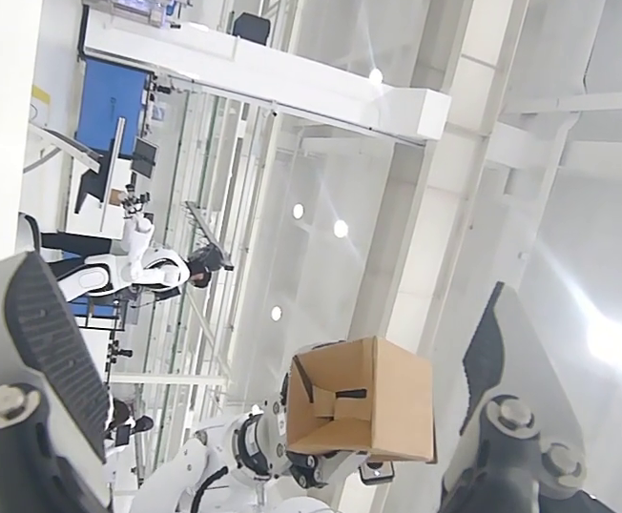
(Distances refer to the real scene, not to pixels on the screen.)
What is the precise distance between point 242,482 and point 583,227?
15.810 ft

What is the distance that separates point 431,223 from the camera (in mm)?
5104

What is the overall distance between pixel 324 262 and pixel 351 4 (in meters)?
3.35

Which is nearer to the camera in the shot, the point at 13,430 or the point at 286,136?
the point at 13,430

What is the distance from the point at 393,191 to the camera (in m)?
5.63

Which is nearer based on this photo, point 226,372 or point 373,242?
point 373,242

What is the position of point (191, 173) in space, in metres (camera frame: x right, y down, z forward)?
(-1.736, -1.221, 6.559)

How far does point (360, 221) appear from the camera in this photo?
5.91 m

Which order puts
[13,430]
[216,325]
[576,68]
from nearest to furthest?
[13,430]
[576,68]
[216,325]

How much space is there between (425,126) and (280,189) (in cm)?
278.6

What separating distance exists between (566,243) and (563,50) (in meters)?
1.89

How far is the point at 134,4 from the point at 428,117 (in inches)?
126.20

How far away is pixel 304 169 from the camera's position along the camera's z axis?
677.2cm

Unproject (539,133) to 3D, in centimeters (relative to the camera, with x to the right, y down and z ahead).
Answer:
(231.0, -125.3, 480.7)

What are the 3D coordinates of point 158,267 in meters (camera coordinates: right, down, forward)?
(-0.982, 0.070, 2.886)

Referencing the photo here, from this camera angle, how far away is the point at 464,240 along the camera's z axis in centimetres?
520.7

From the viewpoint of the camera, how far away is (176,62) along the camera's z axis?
463.4 cm

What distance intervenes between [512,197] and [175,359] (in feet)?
16.19

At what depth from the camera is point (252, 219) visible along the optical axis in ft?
22.94

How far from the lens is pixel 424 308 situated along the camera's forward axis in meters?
5.29

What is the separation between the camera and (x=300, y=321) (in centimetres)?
670.6

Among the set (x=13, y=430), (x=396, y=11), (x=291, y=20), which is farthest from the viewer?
(x=291, y=20)

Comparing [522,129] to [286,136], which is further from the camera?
[286,136]
